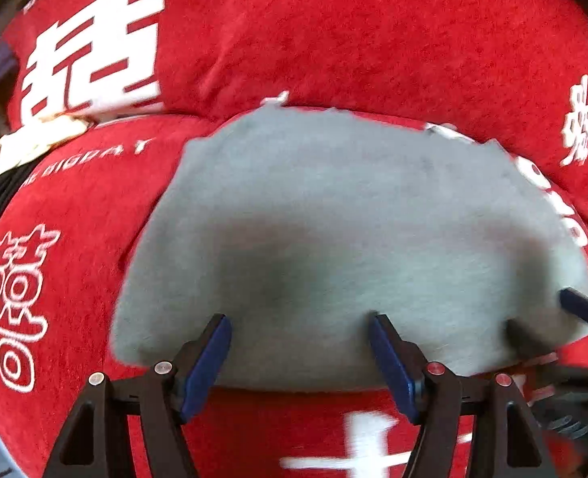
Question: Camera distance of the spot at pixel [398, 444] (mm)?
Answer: 83 mm

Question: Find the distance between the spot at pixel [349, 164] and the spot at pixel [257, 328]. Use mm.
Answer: 129 mm

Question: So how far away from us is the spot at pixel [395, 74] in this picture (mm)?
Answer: 229 mm

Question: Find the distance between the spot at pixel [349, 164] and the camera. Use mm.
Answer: 174 mm

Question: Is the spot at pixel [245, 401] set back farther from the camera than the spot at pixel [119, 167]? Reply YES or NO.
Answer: NO

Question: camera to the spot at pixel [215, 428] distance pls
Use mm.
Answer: 91 mm

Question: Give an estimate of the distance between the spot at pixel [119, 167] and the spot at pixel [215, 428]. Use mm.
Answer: 270 mm

